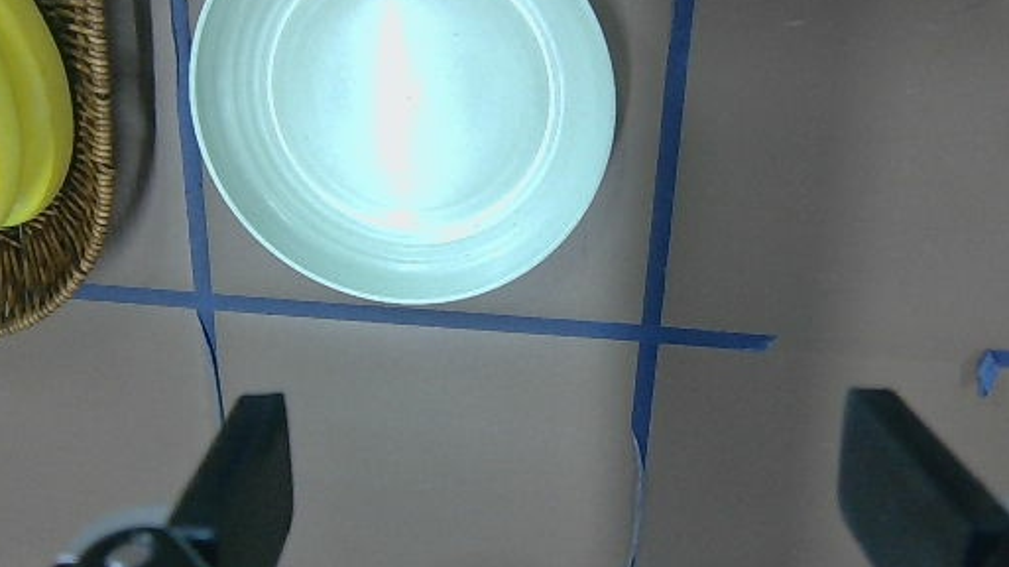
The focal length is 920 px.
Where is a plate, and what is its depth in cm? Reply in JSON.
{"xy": [406, 97], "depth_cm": 44.0}
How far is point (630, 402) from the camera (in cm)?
49.1
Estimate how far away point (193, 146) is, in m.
0.465
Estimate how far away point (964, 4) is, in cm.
40.9
